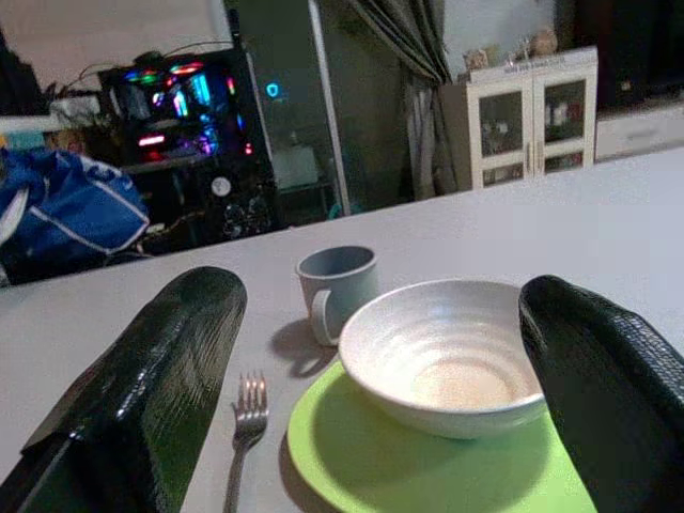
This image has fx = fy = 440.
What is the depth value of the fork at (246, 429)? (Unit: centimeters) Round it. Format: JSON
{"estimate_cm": 31}
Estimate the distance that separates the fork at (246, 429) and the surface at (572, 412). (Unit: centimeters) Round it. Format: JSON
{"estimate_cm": 28}
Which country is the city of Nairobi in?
Kenya
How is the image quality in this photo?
Somewhat grainy and soft
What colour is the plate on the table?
The plate is bright lime green.
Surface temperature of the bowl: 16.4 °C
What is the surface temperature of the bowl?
16.4 °C
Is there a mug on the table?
Yes, there is a mug on the table.
